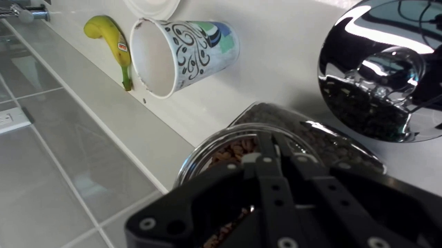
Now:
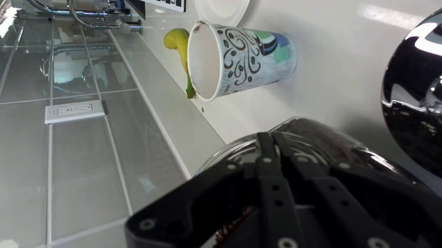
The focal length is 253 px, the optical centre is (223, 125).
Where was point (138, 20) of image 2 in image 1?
[42, 5]
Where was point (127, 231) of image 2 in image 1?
on the gripper
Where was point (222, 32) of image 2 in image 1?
[169, 29]
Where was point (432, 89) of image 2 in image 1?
[358, 68]
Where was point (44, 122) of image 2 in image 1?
out of view
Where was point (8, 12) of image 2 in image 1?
out of view
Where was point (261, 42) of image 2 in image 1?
[207, 35]
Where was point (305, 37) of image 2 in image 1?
[244, 24]
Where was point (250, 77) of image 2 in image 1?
[201, 70]
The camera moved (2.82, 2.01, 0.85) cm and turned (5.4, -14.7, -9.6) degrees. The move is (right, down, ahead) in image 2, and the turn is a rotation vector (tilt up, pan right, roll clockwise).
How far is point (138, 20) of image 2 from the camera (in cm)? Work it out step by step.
Match in image 1: (42, 5)
Lens distortion: small
Without the rotation = (42, 5) rotated by (-5.4, 14.7, 9.6) degrees = (147, 26)
Shift in x = 147 - 138 = 9 px, too small to triangulate
Depth ~ 97.3 cm
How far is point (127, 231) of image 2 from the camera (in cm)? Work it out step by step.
Match in image 1: it moves with the camera, so can't triangulate
Depth ~ 8.0 cm
